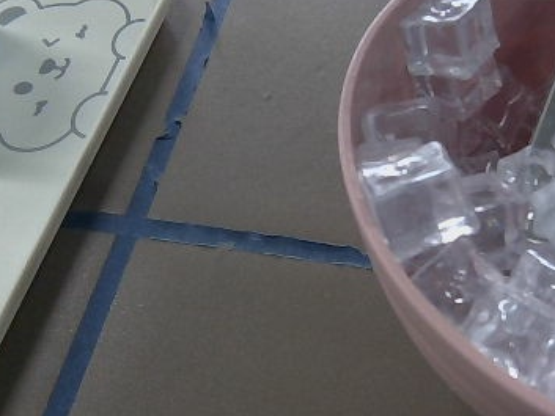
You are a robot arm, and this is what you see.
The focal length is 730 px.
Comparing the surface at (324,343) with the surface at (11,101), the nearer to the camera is the surface at (324,343).
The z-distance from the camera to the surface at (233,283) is 303 mm.
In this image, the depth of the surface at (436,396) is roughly 263 mm.
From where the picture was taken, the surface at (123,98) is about 360 mm away.
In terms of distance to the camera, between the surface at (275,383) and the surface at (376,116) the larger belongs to the surface at (275,383).
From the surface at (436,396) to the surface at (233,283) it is 94 mm.
